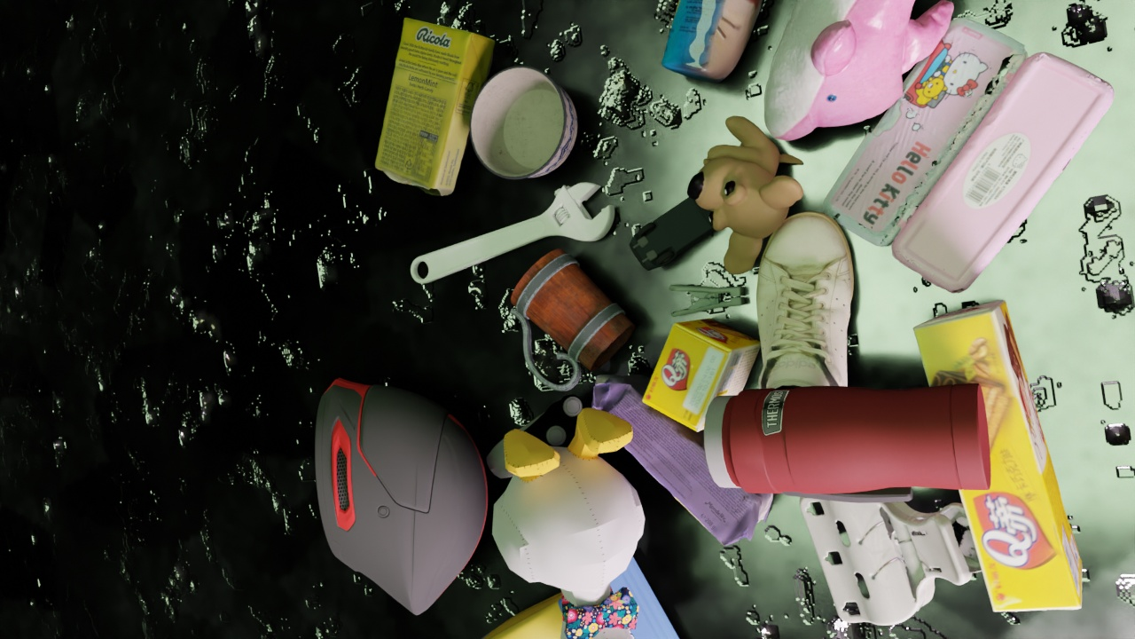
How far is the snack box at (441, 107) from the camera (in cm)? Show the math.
Edges: (451, 27), (416, 187)
Real size: about 18.5 cm
Size in pixels = sqrt((451 - 416)^2 + (187 - 27)^2) = 164 px
Focal length: about 810 px
Distance = focal length * real size / size in pixels = 810 * 18.5 / 164 = 91.4 cm
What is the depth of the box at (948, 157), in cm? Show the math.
Edges: (1047, 52), (899, 261)
Real size: about 21.8 cm
Size in pixels = sqrt((1047 - 899)^2 + (261 - 52)^2) = 256 px
Distance = focal length * real size / size in pixels = 810 * 21.8 / 256 = 69.0 cm
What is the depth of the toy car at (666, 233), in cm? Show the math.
Edges: (636, 258), (710, 211)
Real size: about 8.7 cm
Size in pixels = sqrt((710 - 636)^2 + (258 - 211)^2) = 88 px
Distance = focal length * real size / size in pixels = 810 * 8.7 / 88 = 80.1 cm
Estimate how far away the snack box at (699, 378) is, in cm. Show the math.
Edges: (723, 324), (680, 423)
Real size: about 10.3 cm
Size in pixels = sqrt((723 - 680)^2 + (423 - 324)^2) = 108 px
Distance = focal length * real size / size in pixels = 810 * 10.3 / 108 = 77.2 cm
